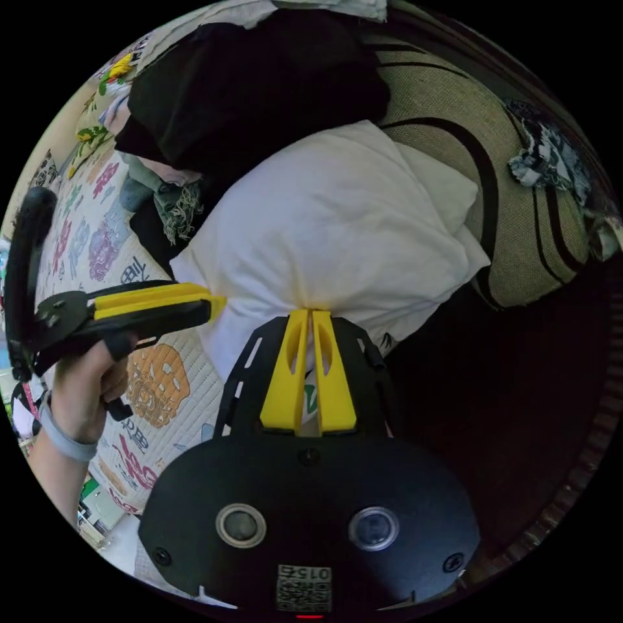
How far away from the viewer does the spot at (195, 356) sit, in mm? Number only.
=> 246
Kindly provide the distance between the spot at (163, 381) and the spot at (171, 247). Report lengths in mm. Number only.
=> 226
What distance separates the spot at (163, 381) from the camera, in mm? Number only.
=> 240
Work out how far the spot at (165, 361) is from the camera's viewpoint. Report lengths in mm. Number only.
=> 242
Give an estimate of the distance between the spot at (186, 353) and the spot at (195, 356). Report lengths in mm. Number only.
=> 18
